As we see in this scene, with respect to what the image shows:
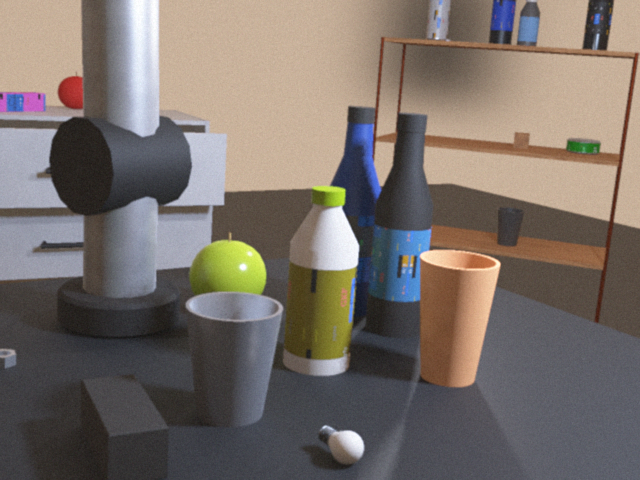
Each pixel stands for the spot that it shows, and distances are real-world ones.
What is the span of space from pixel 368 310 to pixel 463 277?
0.188 m

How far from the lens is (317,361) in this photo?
0.741 m

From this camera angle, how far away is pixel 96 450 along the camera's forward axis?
56.3 centimetres

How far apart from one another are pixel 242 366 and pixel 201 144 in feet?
3.708

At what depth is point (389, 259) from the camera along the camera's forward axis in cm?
84.5

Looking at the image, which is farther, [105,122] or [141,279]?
[141,279]

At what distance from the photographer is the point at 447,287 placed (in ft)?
2.340

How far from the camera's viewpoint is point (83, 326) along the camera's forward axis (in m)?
0.796

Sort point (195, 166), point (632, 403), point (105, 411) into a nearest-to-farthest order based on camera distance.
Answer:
point (105, 411), point (632, 403), point (195, 166)

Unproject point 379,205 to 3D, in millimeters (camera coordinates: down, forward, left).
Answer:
(-36, 847, -61)

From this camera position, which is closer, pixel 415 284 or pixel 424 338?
pixel 424 338

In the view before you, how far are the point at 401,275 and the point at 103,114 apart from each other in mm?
335

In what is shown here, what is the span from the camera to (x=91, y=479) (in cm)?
54.1

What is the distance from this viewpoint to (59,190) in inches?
31.59

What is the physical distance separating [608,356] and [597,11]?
4.521 ft

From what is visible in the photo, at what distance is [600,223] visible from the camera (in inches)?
221.61

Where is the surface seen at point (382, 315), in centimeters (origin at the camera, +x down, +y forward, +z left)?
(7.9, 85.9, -6.5)
